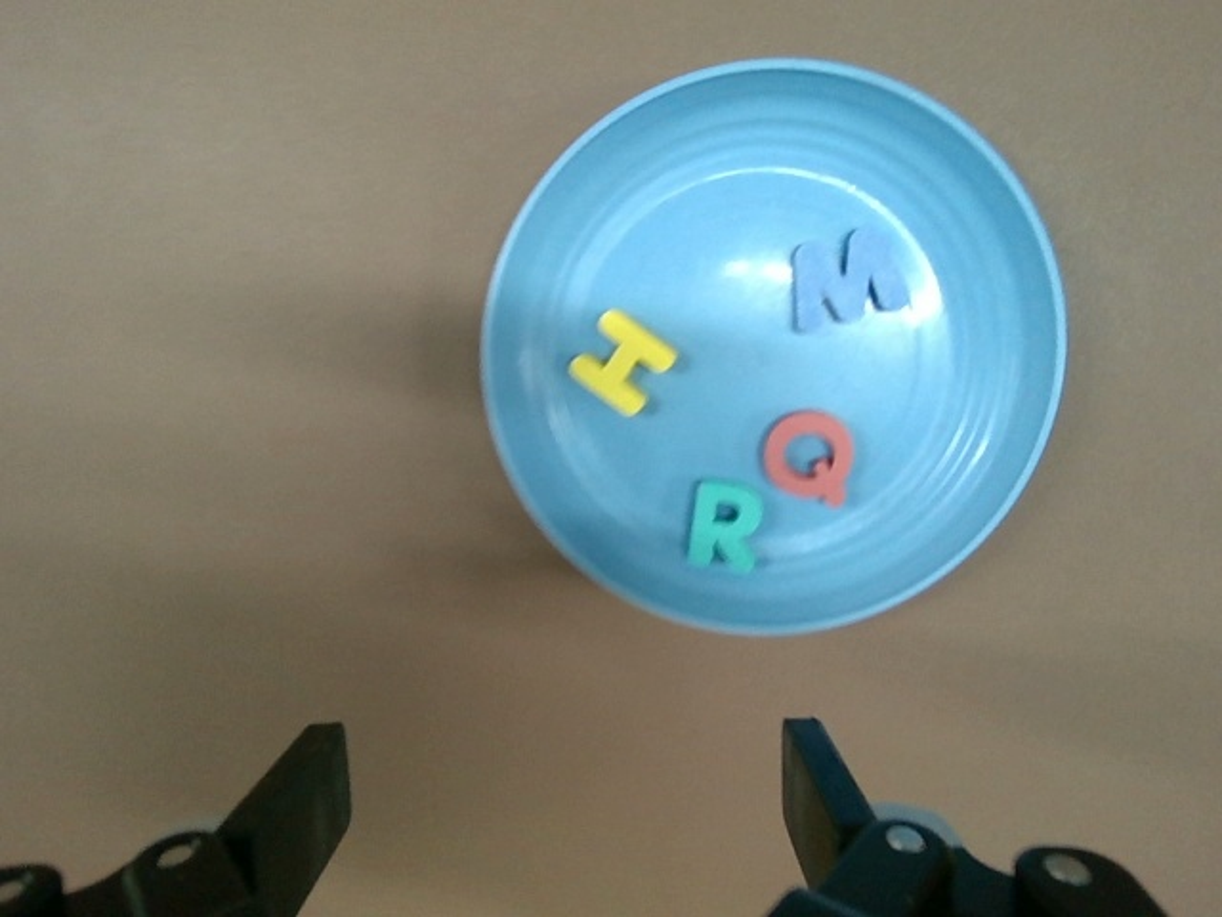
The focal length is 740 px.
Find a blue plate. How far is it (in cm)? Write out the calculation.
Location: (772, 346)
Opposite edges: (482, 347), (1066, 347)
Size in the image = 1066 − 482 = 584 px
True size ≈ 19.6 cm
Distance from the camera = focal length × true size ÷ size in the image = 740 × 19.6 ÷ 584 = 24.8 cm
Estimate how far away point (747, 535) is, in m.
0.285
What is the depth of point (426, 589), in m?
0.321
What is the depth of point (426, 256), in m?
0.290
